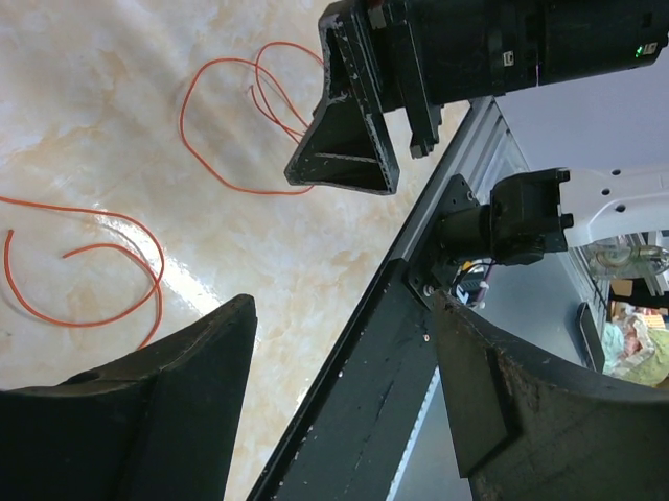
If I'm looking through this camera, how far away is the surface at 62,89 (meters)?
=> 0.252
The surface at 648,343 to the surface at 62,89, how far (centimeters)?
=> 291.2
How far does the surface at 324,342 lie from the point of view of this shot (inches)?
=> 14.4
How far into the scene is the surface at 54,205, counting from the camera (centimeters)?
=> 24.1
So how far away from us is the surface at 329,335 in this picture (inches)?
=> 14.6
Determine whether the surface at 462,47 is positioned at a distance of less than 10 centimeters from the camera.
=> No.
